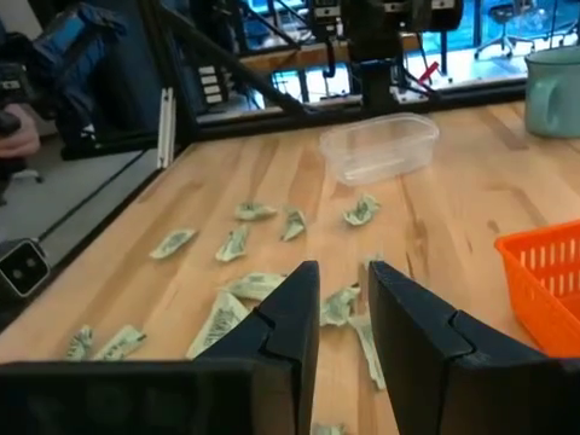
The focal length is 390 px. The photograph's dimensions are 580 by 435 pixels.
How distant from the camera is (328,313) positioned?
0.294m

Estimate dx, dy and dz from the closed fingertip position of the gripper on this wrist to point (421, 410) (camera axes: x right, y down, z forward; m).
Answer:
(0.008, 0.019, -0.035)

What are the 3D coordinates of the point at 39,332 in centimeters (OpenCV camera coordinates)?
(-21.7, 10.0, 35.3)

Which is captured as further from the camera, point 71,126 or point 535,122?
point 71,126

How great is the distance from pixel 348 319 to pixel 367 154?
0.766ft

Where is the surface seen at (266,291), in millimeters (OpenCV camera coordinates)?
(-19, 62, 332)

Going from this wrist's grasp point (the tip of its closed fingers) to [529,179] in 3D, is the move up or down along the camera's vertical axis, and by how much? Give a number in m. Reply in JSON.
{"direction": "up", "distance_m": 0.060}

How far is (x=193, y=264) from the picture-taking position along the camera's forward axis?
40.1 centimetres

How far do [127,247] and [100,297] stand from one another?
88mm

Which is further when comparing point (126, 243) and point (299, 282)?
point (126, 243)

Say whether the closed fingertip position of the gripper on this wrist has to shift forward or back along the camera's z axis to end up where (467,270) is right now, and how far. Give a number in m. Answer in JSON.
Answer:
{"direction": "forward", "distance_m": 0.204}

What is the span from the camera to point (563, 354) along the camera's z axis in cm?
20.8

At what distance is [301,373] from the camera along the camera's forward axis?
0.062m

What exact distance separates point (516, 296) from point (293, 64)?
1.546 meters

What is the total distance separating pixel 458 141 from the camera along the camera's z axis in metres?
0.539

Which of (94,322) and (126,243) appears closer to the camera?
(94,322)

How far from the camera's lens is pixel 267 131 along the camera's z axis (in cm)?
73.8

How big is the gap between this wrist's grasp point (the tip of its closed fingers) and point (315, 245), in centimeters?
27.9

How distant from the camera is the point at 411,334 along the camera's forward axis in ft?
0.252

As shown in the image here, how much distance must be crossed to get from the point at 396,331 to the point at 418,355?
0.037ft

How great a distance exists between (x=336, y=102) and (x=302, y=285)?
28.24 inches

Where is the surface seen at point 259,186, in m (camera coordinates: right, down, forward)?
(-0.040, -0.041, 0.534)

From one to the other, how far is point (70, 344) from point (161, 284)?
91 millimetres

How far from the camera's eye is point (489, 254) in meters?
0.325

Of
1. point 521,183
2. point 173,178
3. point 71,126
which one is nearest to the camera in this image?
point 521,183

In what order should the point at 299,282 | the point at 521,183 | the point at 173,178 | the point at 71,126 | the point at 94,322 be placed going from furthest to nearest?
the point at 71,126, the point at 173,178, the point at 521,183, the point at 94,322, the point at 299,282

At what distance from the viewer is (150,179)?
0.641 metres
